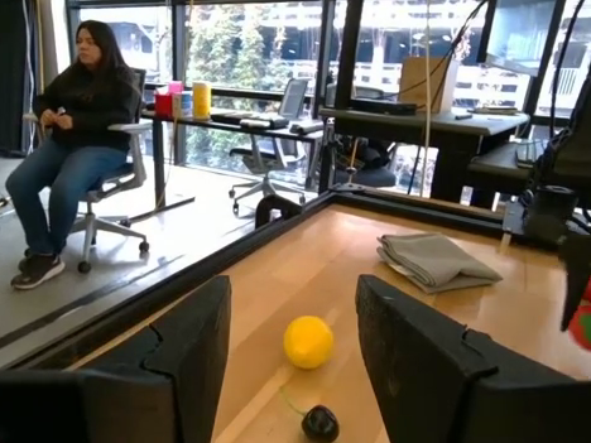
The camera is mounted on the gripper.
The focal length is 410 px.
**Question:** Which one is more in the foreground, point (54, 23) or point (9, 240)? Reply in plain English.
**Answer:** Point (9, 240), by the look of it.

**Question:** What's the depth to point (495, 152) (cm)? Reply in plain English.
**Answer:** It's about 109 centimetres away.

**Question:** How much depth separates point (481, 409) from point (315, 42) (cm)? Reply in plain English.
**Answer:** The gap is 318 centimetres.

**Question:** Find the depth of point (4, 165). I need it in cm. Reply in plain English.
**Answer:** Roughly 346 centimetres.

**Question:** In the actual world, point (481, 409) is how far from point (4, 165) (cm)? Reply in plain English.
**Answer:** Best guess: 435 centimetres.

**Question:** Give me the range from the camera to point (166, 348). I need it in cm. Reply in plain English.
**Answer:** It's 6 centimetres away.

